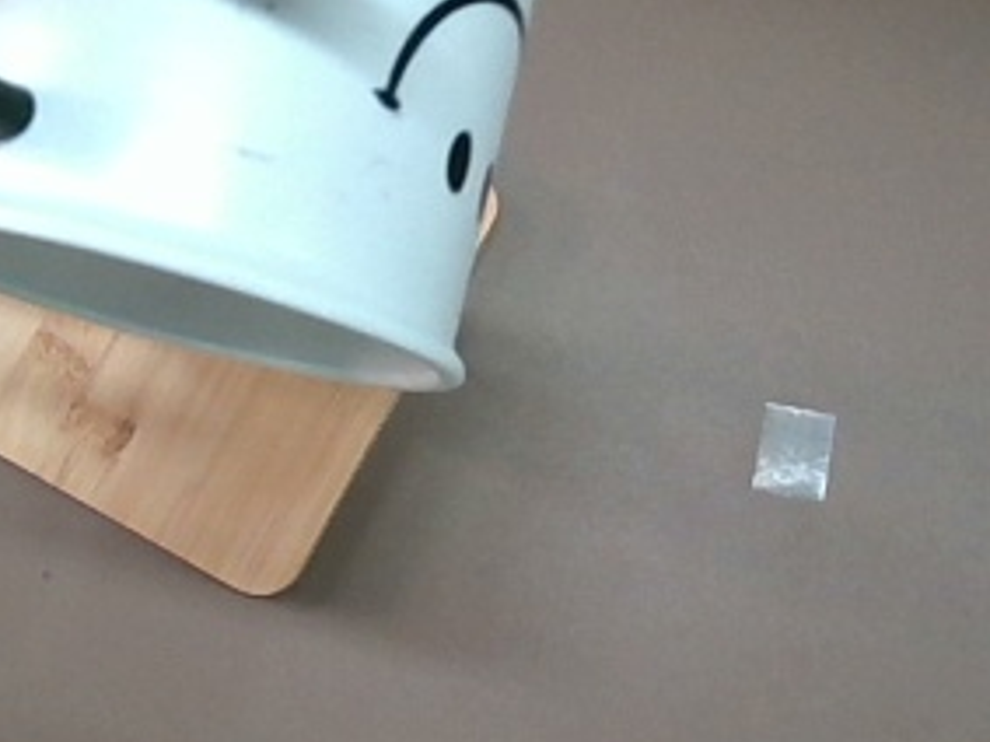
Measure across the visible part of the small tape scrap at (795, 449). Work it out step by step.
Real size ≈ 3.1 cm
Endpoints: (787, 499), (802, 409)
Size in the image = √((802 - 787)² + (499 - 409)²) = 91 px
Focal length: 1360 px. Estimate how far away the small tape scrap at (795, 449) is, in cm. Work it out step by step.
Distance = focal length × real size / size in the image = 1360 × 3.1 / 91 = 46.3 cm
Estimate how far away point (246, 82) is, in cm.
17.4
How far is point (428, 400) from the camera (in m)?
0.457
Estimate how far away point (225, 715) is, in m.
0.441
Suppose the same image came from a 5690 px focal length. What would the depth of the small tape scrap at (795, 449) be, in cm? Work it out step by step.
Distance = focal length × real size / size in the image = 5690 × 3.1 / 91 = 193.8 cm
